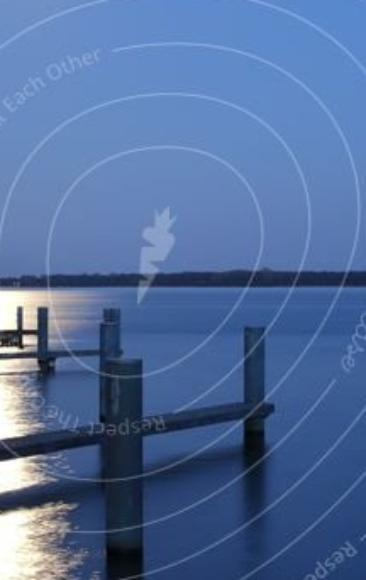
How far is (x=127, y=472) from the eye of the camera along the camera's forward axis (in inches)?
665

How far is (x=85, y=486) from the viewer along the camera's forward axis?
77.8ft

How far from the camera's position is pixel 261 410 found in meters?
29.5

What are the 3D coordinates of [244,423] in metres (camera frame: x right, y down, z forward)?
(1.21, 2.62, 30.01)

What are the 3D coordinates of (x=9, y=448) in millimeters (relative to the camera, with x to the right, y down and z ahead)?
(-2338, 2145, 20585)

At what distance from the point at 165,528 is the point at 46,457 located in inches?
272

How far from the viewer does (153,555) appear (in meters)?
18.5

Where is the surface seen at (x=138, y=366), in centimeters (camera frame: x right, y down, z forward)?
(-52, 88, 1760)

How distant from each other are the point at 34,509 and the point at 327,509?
4.21 meters

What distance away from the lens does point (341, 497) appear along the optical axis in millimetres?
23196

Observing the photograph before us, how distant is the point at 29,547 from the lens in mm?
18601

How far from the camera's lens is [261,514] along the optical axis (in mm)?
21750

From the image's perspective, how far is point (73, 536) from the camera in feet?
63.7

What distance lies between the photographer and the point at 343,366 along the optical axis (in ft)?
185

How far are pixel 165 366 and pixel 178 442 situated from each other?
93.7 ft

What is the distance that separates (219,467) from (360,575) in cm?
904

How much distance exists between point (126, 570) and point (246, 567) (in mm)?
1696

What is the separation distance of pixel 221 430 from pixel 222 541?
1155 cm
